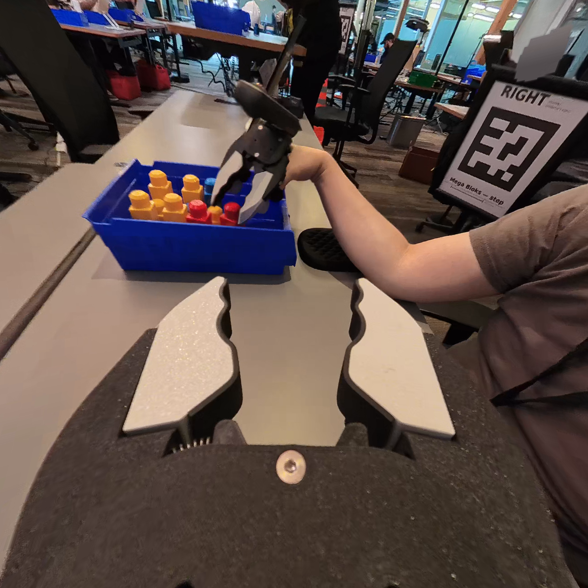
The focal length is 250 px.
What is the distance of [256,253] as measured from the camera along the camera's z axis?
40.0 centimetres

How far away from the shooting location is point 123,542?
0.040 m

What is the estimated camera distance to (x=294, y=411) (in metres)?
0.291

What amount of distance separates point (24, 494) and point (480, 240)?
575 mm

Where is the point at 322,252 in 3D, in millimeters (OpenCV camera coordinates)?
(55, -81, 483)

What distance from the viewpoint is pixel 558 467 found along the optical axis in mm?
279

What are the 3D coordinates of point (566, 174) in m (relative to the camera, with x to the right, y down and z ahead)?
(1.373, -0.604, 1.245)

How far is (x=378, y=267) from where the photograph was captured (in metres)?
0.424

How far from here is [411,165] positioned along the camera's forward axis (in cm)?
283.6

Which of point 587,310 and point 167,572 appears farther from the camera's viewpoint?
point 587,310

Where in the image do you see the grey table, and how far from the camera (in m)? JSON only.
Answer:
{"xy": [286, 334], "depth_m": 0.364}

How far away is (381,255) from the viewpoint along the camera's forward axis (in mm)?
418

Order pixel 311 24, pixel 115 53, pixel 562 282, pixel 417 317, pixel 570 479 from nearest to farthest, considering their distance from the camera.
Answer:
1. pixel 570 479
2. pixel 562 282
3. pixel 417 317
4. pixel 311 24
5. pixel 115 53

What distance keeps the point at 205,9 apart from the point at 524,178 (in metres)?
1.773

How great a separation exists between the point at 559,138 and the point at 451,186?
0.234m

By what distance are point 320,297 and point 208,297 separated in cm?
33.0

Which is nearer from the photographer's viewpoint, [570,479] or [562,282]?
[570,479]

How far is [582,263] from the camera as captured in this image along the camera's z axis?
29.1 centimetres
